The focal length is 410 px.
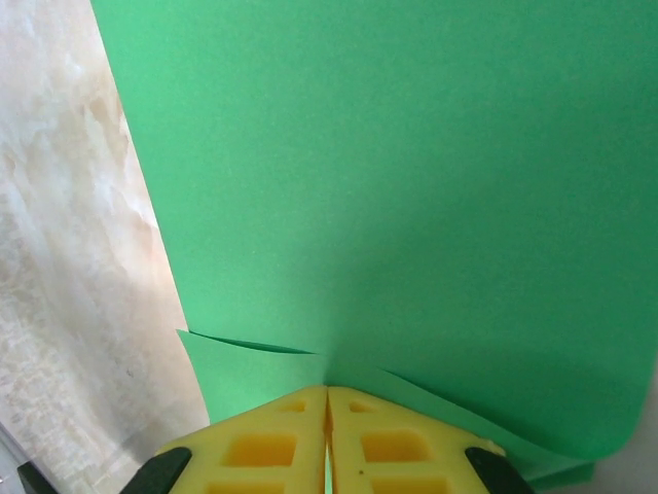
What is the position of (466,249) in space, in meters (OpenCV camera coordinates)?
(0.022, 0.000, 0.065)

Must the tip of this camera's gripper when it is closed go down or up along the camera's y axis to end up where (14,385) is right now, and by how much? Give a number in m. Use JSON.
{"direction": "down", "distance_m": 0.068}

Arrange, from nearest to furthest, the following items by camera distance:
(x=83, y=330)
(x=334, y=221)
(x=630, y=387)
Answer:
1. (x=630, y=387)
2. (x=334, y=221)
3. (x=83, y=330)

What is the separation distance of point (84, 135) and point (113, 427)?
139 millimetres

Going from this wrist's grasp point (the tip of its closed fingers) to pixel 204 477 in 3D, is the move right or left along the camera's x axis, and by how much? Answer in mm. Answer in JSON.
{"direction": "left", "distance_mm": 18}

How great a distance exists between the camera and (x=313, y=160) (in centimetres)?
7.7

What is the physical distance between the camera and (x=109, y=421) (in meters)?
0.193

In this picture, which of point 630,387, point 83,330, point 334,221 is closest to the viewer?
point 630,387

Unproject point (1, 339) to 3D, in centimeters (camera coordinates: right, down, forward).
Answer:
(-23.8, 6.4, 29.0)

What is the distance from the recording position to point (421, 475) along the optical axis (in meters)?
0.057

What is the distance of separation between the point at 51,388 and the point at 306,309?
0.767 ft

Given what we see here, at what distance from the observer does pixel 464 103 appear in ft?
0.192

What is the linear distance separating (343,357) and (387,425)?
0.020 meters

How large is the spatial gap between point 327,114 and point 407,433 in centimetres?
5.8

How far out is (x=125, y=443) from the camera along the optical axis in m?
0.187

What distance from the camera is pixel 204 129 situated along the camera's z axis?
0.092m

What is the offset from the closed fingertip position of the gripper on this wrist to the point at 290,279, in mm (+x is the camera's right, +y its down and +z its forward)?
(-9, -29, -3)

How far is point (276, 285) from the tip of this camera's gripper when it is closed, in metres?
0.030

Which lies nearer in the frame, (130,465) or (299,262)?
(299,262)

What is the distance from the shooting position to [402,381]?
79mm

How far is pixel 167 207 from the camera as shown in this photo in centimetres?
11.0

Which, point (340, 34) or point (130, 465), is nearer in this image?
point (340, 34)

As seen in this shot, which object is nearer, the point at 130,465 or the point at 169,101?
the point at 169,101

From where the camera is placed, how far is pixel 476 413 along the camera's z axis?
73 mm

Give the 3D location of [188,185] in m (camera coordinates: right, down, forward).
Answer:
(-0.035, -0.016, 0.102)

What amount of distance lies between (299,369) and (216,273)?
0.108 ft

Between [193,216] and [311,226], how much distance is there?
0.038 metres
